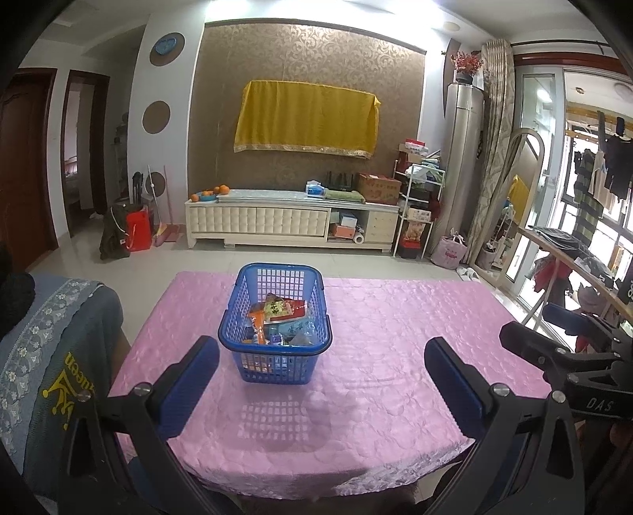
Operator: Of the blue plastic basket at x=260, y=363 and the yellow cloth at x=300, y=117, which sits deeper in the scene?
Robot: yellow cloth
Operator: Edge to edge, how wide is the blue plastic basket at x=260, y=363? Report lengths in centimetres. Just the number.
Robot: 18.2
Operator: Any idea how far the yellow cloth at x=300, y=117 is from the blue plastic basket at x=260, y=363? Report lengths in centimetres. Just the number.
Robot: 189.8
